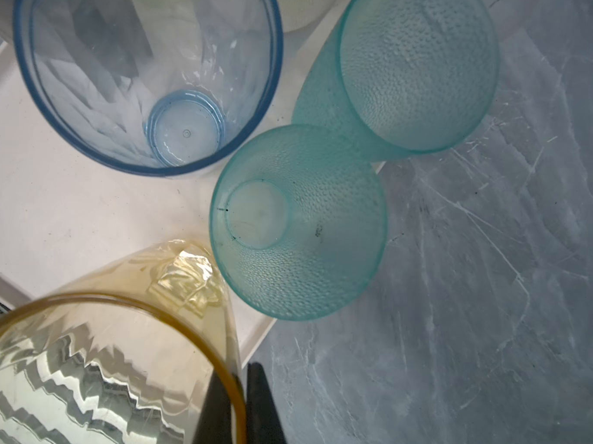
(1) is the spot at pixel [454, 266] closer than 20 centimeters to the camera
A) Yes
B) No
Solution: B
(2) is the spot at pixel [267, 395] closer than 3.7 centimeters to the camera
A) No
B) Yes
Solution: A
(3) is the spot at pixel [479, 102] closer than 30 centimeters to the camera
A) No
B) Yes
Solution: B
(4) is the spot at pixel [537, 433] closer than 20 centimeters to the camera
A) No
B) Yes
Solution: A
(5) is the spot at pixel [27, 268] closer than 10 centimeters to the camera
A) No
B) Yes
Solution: A
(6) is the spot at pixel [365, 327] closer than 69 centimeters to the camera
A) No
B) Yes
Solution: B
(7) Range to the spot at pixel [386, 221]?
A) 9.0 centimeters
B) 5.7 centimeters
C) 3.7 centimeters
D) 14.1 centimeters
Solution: D
